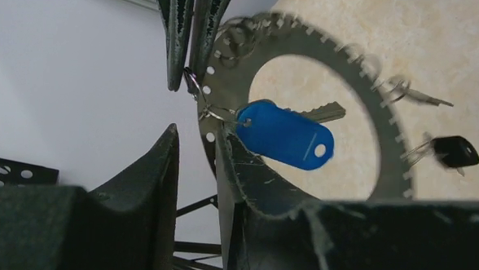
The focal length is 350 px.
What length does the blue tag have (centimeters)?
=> 5
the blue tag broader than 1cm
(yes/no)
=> yes
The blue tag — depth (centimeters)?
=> 15
